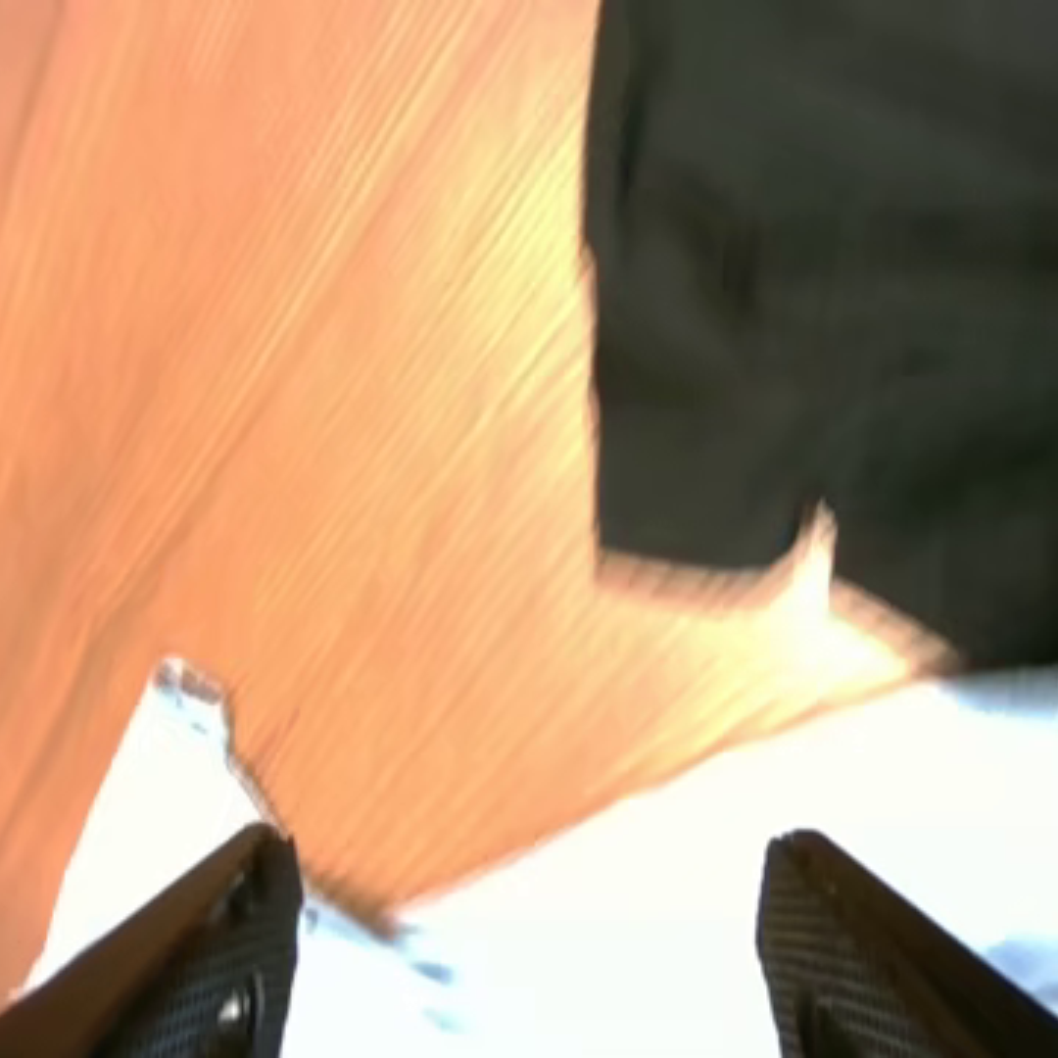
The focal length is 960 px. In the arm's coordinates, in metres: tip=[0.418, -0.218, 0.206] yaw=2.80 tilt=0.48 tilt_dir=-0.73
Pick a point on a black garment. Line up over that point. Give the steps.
Black garment: pixel (1035, 260)
Going straight down, the gripper lands at: (843, 485)
Error right in the picture ≈ 0.042 m
Error up in the picture ≈ 0.063 m
Picture right, in the arm's axes = (cos(yaw), sin(yaw)) = (cos(2.80), sin(2.80)) = (-0.942, 0.335)
Picture up, in the arm's axes = (-sin(yaw), cos(yaw)) = (-0.335, -0.942)
Move = error right · picture right + error up · picture up = 0.042 · (-0.942, 0.335) + 0.063 · (-0.335, -0.942) = (-0.061, -0.045) m
Target = tip + move = (0.418, -0.218) + (-0.061, -0.045) = (0.357, -0.263) m
Distance to move = √((-0.061)² + (-0.045)²) = 0.076 m
Lined up to begin with (within 0.02 m)? 0.076 ≥ 0.02, so no
